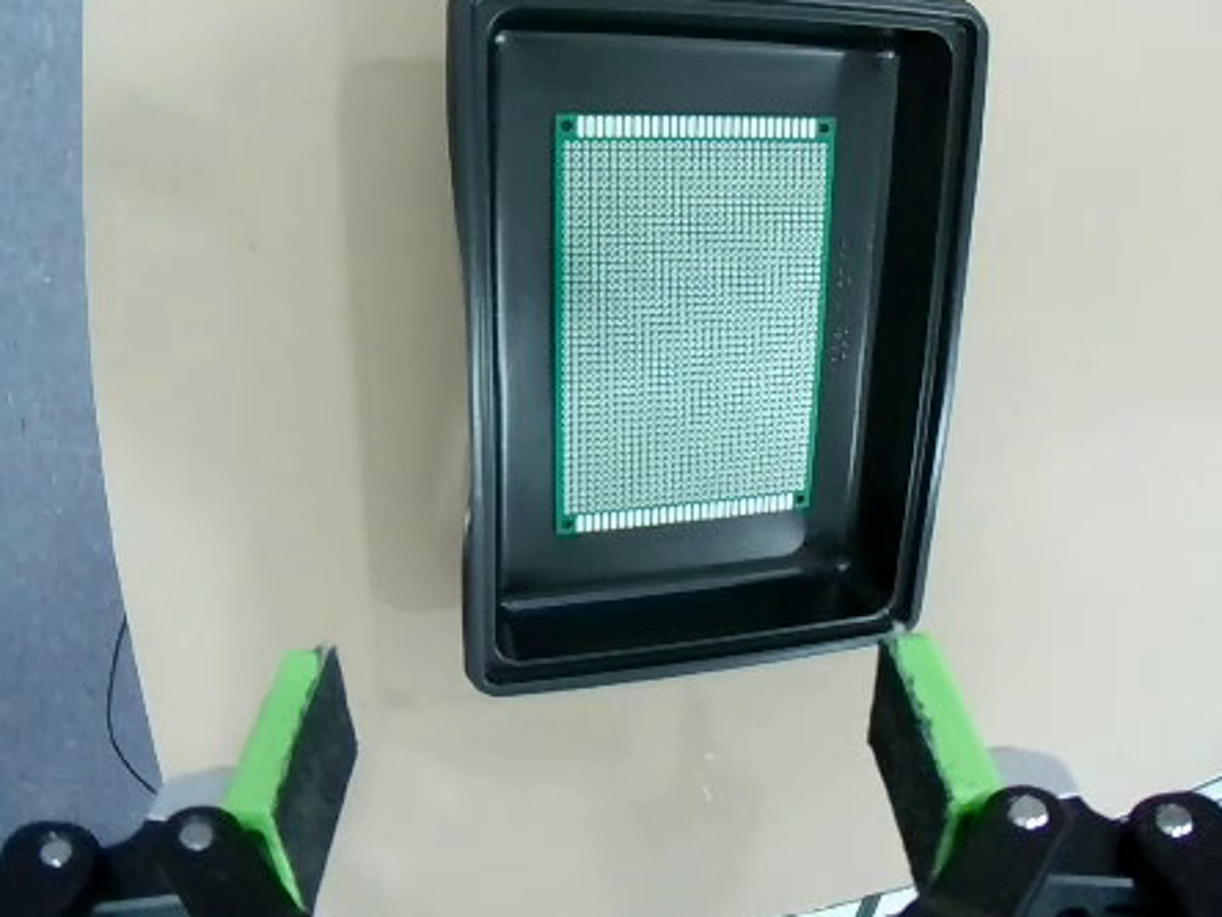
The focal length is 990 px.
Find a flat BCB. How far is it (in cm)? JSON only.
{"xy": [689, 318], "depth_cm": 27.2}
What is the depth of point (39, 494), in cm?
108.6
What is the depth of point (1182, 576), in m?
0.369
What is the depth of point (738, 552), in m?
0.298
